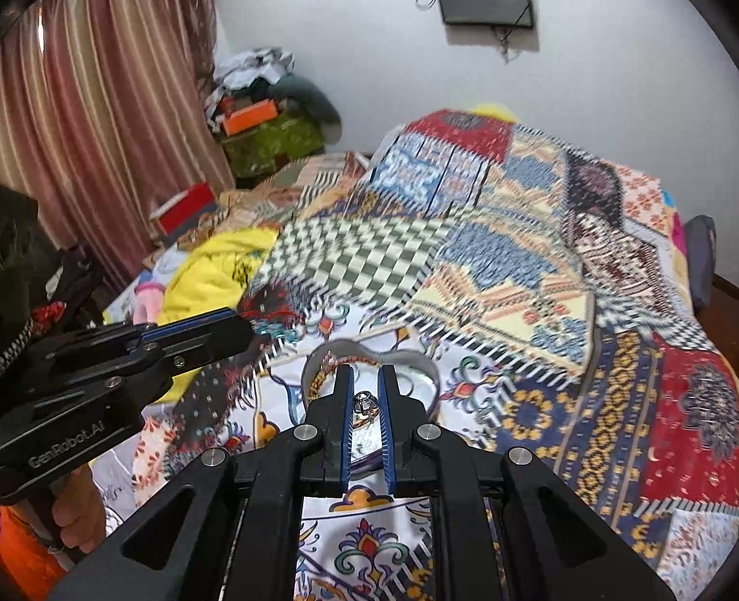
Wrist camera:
3D dist the grey heart-shaped dish at [419, 361] to the surface at [131, 211]: 177.8 centimeters
camera range to the grey heart-shaped dish at [419, 361]: 20.9 centimeters
camera-to-surface at [458, 283] distance: 27.1 centimeters
camera depth of the surface at [131, 211]: 120.6 centimeters
the surface at [305, 117] vs the surface at [522, 98] closest: the surface at [522, 98]
deeper of the surface at [265, 413] and the surface at [317, 89]: the surface at [317, 89]
camera range to the surface at [289, 356]: 26.0 centimeters
